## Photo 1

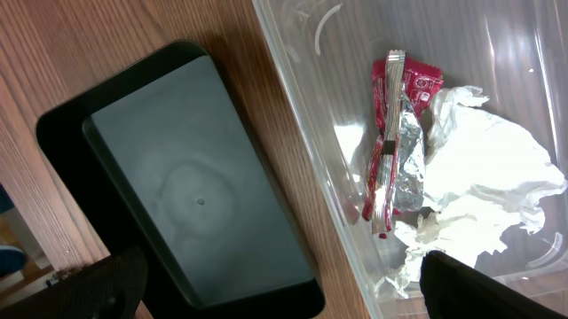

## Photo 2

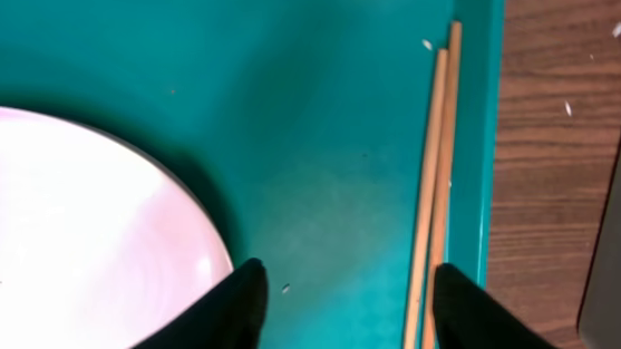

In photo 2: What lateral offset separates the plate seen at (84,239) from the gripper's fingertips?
left: 13.2 cm
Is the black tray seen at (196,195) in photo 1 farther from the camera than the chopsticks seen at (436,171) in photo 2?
yes
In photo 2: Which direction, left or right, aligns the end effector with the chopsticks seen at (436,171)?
right
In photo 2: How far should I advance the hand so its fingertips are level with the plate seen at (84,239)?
about 7.0 cm
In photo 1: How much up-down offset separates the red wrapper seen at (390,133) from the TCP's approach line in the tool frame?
up: 0.3 cm
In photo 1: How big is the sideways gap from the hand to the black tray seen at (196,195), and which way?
left: 9.0 cm
